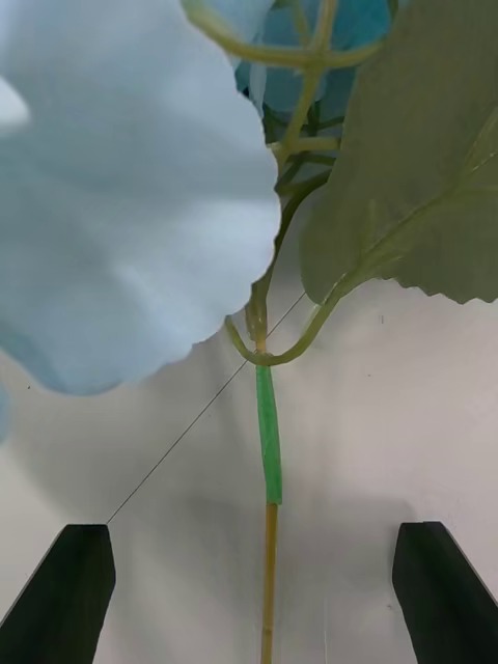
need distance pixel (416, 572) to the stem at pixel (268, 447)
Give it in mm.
Roughly 44 mm.
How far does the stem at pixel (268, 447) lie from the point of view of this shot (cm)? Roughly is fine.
Maybe 11 cm.
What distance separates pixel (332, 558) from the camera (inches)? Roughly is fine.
Approximately 4 in.
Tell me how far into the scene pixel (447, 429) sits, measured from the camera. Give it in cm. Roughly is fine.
That's 10 cm.
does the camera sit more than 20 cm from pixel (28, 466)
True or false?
False
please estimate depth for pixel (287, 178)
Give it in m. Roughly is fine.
Roughly 0.11 m.
